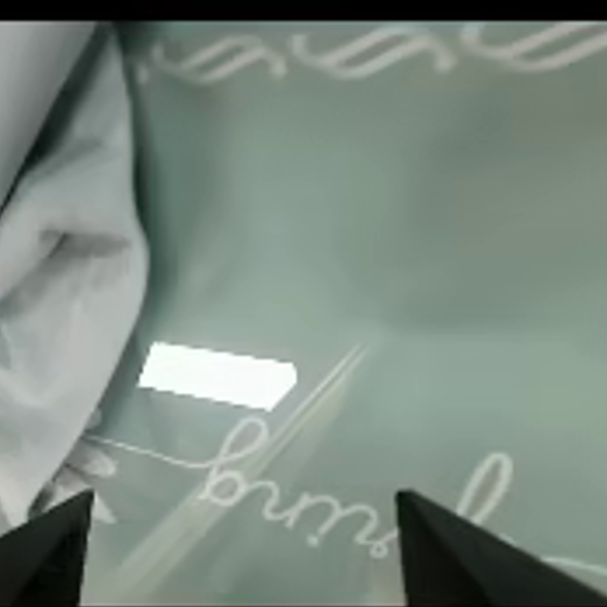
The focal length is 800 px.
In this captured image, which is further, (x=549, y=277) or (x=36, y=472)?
(x=36, y=472)

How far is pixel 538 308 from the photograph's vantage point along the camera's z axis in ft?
0.587

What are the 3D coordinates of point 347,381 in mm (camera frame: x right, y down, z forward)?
(12, 21, 213)

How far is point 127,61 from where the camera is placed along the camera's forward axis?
0.652ft

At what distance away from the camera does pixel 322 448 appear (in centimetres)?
22.9

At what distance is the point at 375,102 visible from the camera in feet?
0.571

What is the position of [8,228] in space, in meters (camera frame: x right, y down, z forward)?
(-0.089, -0.023, 0.239)

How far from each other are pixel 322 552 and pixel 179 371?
74 millimetres

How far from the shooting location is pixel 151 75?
0.645 feet

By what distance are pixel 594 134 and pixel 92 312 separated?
0.152 metres

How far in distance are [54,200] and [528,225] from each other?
5.11 inches

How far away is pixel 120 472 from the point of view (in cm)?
28.2

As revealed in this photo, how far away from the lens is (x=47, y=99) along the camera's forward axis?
0.211 metres

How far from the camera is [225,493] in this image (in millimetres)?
259

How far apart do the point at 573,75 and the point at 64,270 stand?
15.4 cm

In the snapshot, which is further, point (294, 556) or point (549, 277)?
point (294, 556)

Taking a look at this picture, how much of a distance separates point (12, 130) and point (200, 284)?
0.068 metres

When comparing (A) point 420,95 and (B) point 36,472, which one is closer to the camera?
(A) point 420,95

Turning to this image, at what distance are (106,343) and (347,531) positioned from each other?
0.311ft

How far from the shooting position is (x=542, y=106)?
160mm

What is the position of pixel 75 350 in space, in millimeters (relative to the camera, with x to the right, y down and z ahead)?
(-75, 15, 257)
